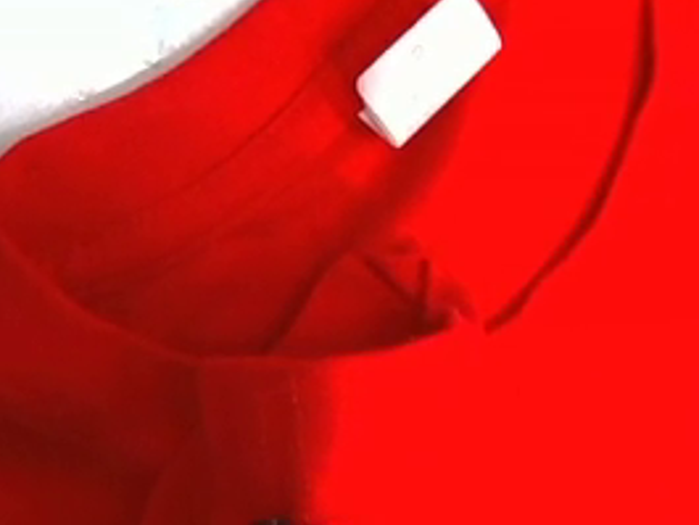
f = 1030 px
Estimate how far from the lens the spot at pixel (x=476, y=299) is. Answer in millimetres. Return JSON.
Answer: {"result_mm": 214}
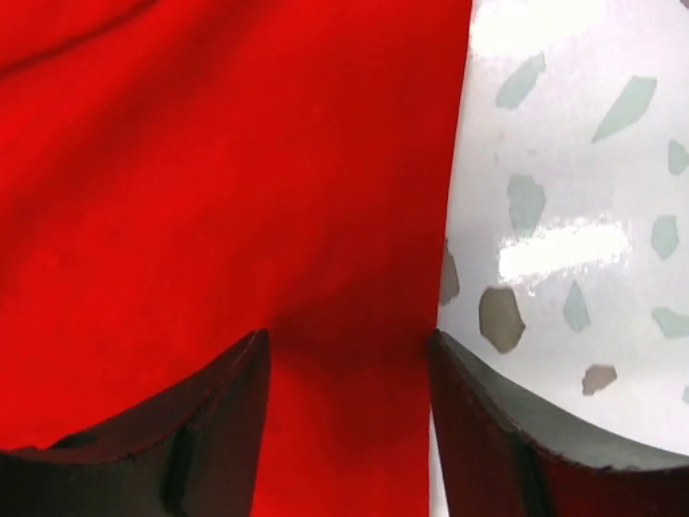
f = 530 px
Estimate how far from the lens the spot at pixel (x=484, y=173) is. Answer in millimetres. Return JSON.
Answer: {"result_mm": 135}
